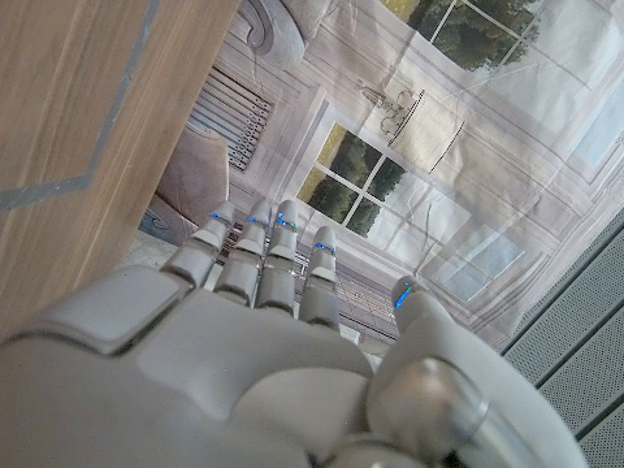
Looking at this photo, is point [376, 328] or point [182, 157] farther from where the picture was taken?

point [376, 328]

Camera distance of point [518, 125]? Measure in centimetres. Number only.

58.3

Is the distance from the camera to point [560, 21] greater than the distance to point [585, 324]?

no

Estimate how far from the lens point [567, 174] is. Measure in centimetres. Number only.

61.4

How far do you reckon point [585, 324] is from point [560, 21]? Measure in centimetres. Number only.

118.9

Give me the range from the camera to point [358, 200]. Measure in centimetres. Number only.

65.5

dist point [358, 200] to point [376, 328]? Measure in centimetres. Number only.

31.8

